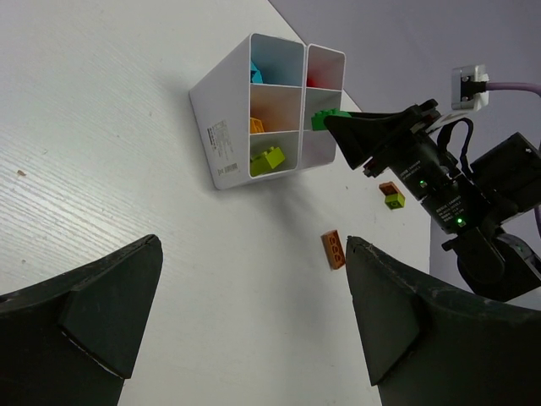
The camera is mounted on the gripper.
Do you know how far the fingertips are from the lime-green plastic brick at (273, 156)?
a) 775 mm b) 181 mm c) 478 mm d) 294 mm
d) 294 mm

